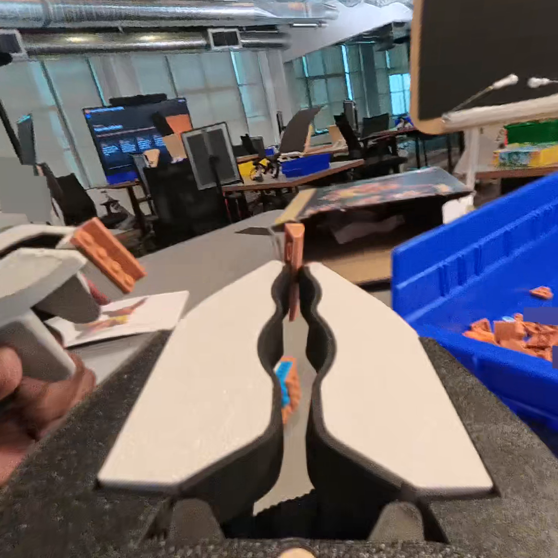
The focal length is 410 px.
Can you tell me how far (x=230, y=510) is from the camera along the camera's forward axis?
0.235 feet

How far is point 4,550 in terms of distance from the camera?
55mm

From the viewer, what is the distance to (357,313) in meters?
0.102

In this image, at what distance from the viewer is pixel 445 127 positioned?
590 millimetres

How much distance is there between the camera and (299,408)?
0.981 ft

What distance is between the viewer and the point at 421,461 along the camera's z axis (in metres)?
0.066

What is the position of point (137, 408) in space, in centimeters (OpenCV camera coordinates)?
(-2.6, 2.4, 7.6)

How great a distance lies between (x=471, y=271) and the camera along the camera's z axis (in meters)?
0.316

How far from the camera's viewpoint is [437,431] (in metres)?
0.071

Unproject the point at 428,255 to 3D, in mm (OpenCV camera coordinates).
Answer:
(109, -16, 288)

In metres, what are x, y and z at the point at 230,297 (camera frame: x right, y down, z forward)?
(-0.012, 0.005, 0.108)

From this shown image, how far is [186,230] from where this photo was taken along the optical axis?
2820mm
